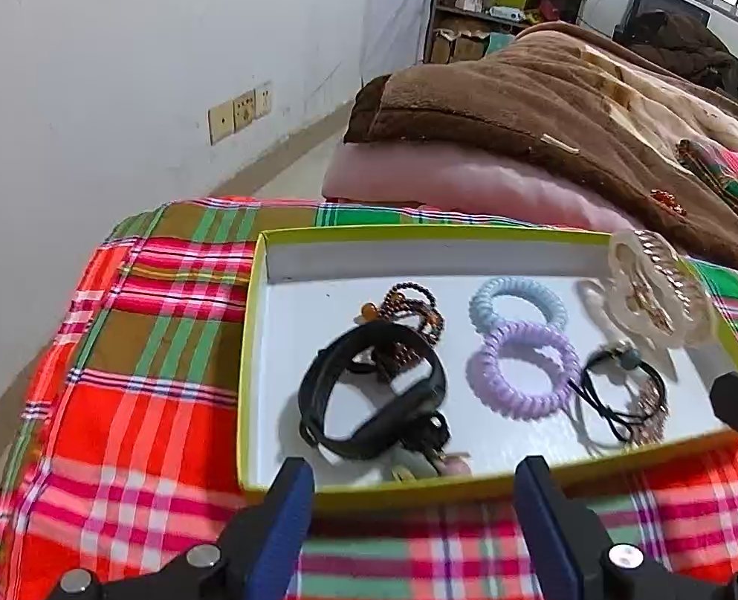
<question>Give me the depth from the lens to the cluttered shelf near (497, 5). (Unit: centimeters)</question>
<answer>approximately 184.0 cm</answer>
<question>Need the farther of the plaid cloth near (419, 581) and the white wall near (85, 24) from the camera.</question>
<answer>the white wall</answer>
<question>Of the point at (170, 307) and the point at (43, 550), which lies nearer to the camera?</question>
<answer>the point at (43, 550)</answer>
